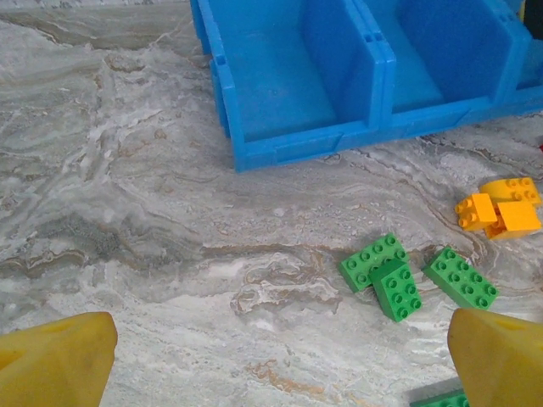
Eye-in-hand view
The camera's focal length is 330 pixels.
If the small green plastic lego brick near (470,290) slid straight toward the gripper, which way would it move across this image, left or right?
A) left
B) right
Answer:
A
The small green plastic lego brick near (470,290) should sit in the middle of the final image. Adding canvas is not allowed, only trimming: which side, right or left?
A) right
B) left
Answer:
B
